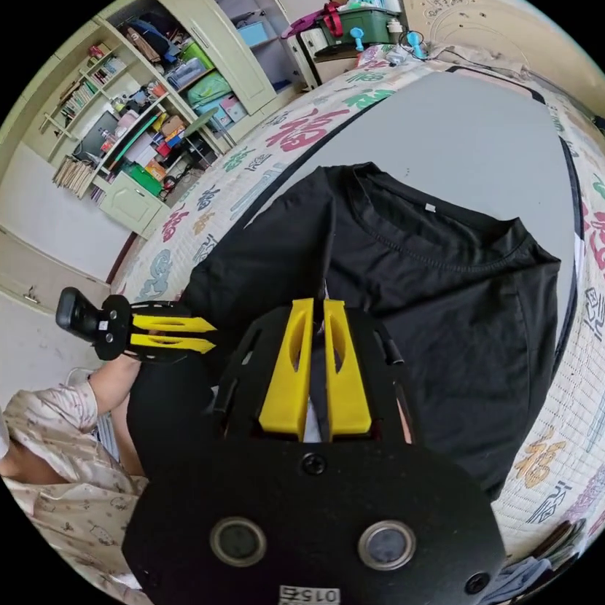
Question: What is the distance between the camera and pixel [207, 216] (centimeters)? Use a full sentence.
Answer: Pixel [207, 216] has a depth from the camera of 73.2 cm.

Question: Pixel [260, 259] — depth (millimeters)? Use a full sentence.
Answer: Seen from the camera, pixel [260, 259] lies at a depth of 460 mm.

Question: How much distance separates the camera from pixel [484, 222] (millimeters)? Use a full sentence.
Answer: The range from the camera to pixel [484, 222] is 280 mm.

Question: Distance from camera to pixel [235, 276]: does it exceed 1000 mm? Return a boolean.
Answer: false

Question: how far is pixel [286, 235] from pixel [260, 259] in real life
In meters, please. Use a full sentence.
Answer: The vector from pixel [260, 259] to pixel [286, 235] has a length of 0.081 m.

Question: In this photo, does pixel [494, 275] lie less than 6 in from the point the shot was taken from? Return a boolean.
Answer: false

